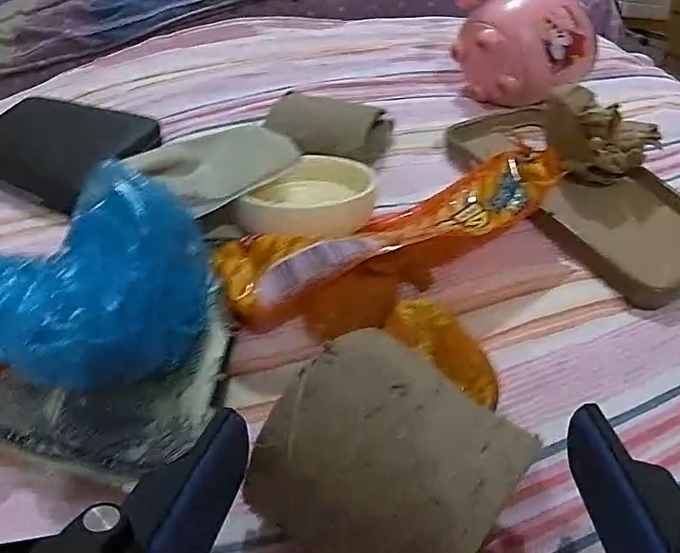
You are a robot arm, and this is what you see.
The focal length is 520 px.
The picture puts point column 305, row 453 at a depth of 0.109 metres.
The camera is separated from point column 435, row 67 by 0.341 metres.
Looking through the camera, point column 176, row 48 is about 0.373 metres away.
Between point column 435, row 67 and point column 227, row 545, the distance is 0.322 metres.
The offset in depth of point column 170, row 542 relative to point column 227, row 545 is -0.050 metres.
